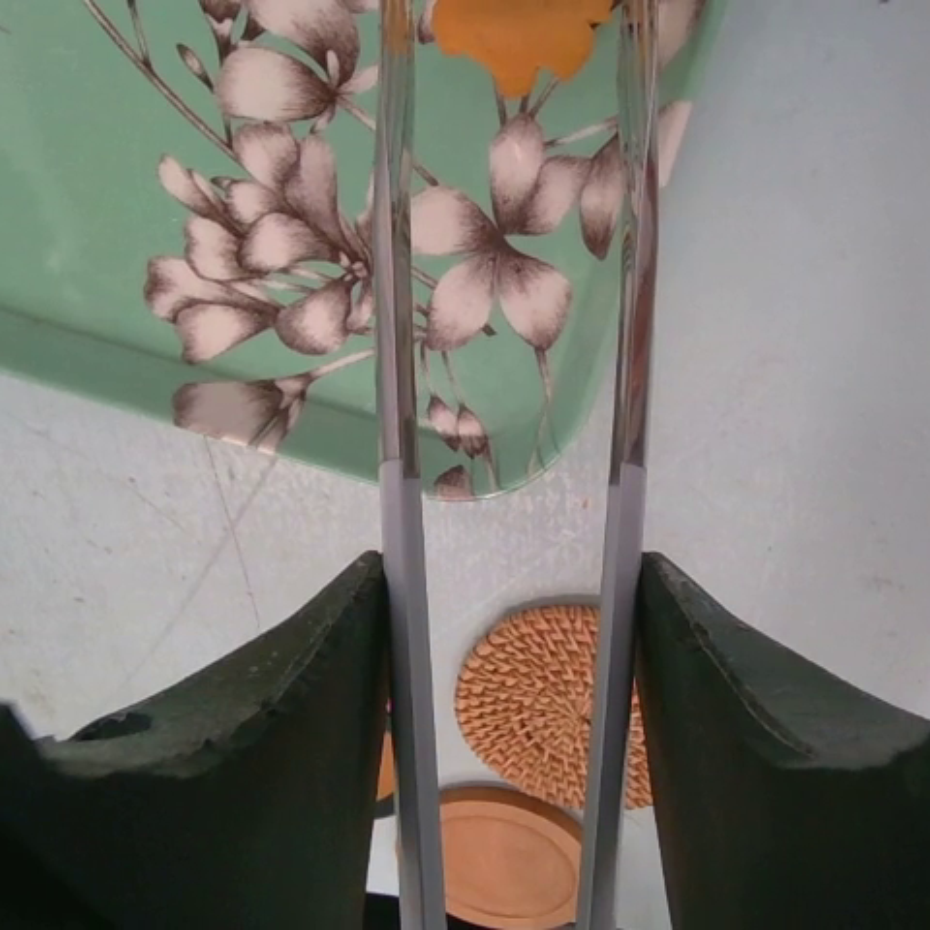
TCP approach distance the floral tray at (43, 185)	132 mm.
lateral gap from the gripper to the floral tray	Left 134 mm.
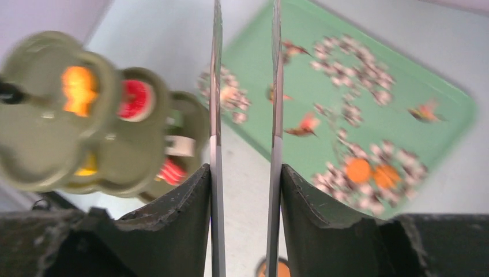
TCP approach distance the round orange pastry at (358, 169)	153 mm.
lateral gap from the gripper to the round orange pastry at (358, 169)	Right 199 mm.
